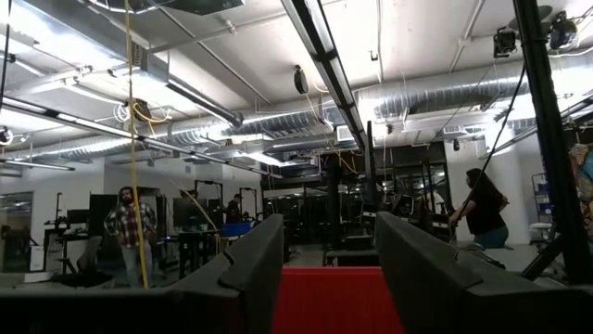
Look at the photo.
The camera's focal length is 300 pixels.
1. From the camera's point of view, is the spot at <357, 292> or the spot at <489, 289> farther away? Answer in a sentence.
My answer is the spot at <357, 292>.
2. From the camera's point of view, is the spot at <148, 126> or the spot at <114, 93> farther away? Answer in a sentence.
My answer is the spot at <148, 126>.
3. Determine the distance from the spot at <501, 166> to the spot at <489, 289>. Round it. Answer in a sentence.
It's about 21ft.
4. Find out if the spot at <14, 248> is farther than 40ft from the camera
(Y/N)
N.
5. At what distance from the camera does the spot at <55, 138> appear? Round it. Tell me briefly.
About 17ft from the camera.
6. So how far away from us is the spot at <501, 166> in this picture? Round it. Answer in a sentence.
The camera is 18ft from the spot at <501, 166>.
